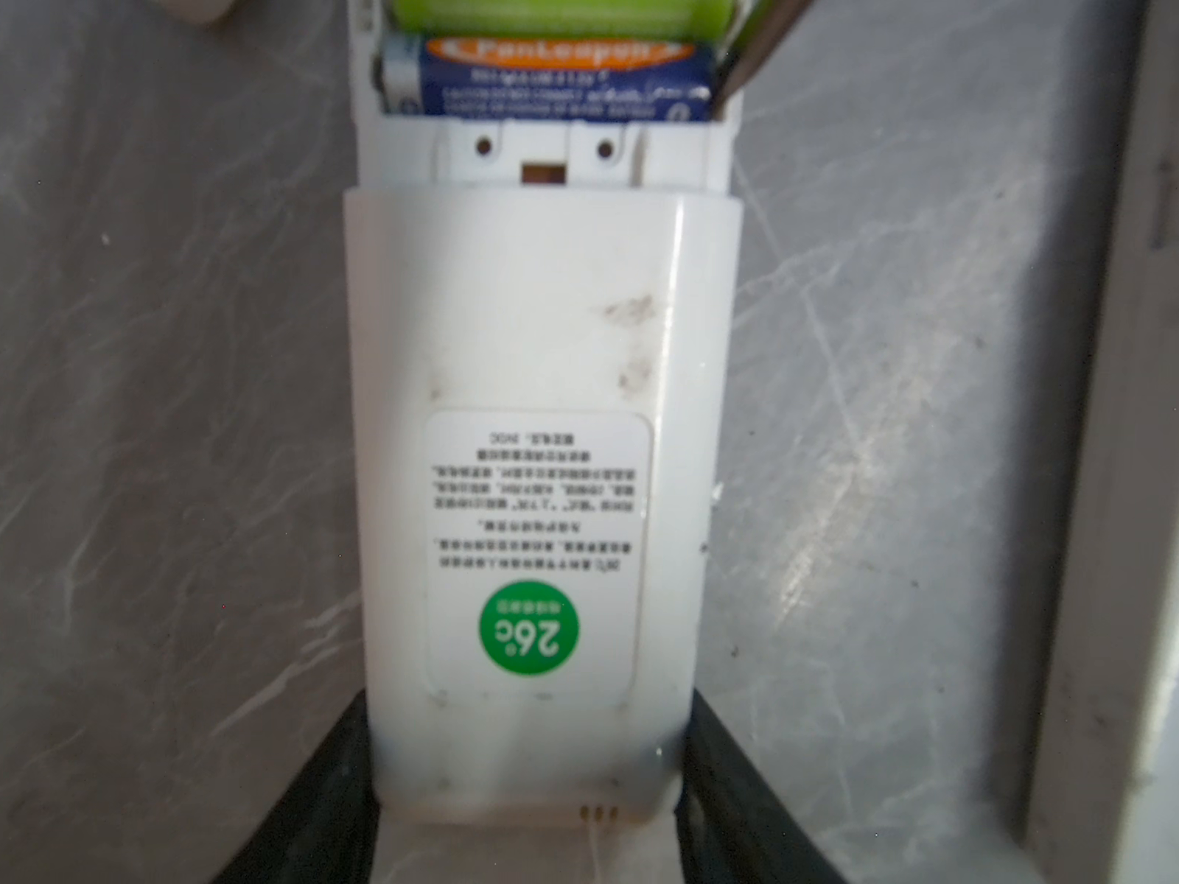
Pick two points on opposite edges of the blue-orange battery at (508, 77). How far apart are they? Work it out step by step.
Actual span ≈ 4.2 cm
Edges: (382, 74), (711, 83)
Span in the image = √((711 - 382)² + (83 - 74)²) = 329 px
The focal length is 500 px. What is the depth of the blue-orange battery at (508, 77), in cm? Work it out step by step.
Distance from the camera = focal length × actual span / span in the image = 500 × 4.2 / 329 = 6.4 cm
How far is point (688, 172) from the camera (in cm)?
6.4
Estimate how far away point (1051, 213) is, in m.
0.071
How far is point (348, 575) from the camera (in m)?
0.102
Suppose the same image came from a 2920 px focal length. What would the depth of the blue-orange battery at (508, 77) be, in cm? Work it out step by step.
Distance from the camera = focal length × actual span / span in the image = 2920 × 4.2 / 329 = 37.3 cm
